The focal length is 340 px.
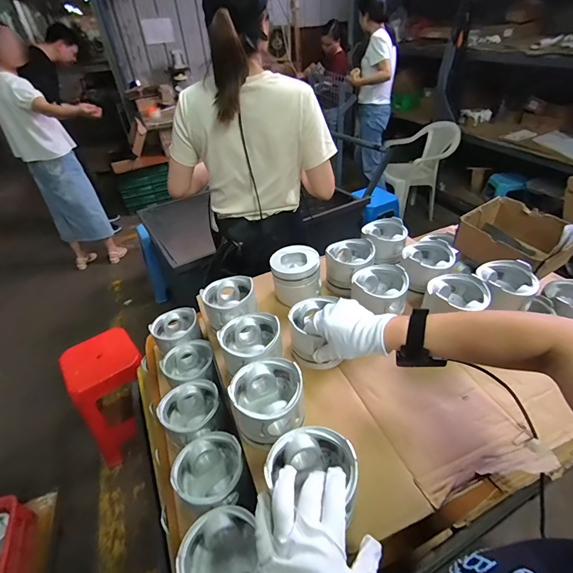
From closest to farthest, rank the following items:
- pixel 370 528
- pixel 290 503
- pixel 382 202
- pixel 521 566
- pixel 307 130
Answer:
pixel 521 566 → pixel 290 503 → pixel 370 528 → pixel 307 130 → pixel 382 202

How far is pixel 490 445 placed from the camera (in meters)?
0.48

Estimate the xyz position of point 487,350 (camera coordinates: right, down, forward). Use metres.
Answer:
(0.237, 0.076, 0.409)

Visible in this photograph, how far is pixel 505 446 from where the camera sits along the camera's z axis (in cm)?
48.0

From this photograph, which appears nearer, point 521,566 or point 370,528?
point 521,566

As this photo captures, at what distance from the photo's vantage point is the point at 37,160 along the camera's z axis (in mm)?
2179

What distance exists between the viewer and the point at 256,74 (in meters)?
0.92

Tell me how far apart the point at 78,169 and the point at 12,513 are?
6.600 feet

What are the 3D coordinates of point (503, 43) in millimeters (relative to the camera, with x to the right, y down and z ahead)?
(1306, -1469, 2094)

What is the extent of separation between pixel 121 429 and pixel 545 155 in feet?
9.33

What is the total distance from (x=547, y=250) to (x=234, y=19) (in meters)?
0.92

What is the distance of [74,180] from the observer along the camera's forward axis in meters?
2.31

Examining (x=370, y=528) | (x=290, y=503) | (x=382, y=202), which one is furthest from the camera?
(x=382, y=202)

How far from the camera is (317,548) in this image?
32.0cm

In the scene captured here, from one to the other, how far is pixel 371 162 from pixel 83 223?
217.9cm

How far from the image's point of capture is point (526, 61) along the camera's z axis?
209.8 centimetres

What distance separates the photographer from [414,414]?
528mm

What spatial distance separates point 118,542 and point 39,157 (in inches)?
86.82

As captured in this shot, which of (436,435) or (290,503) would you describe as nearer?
(290,503)

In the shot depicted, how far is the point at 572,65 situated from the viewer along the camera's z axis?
1.92 m

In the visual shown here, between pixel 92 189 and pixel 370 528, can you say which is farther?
pixel 92 189

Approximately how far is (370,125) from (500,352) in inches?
97.48

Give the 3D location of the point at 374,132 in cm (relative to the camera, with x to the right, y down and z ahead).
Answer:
(64.8, -114.3, 255.0)
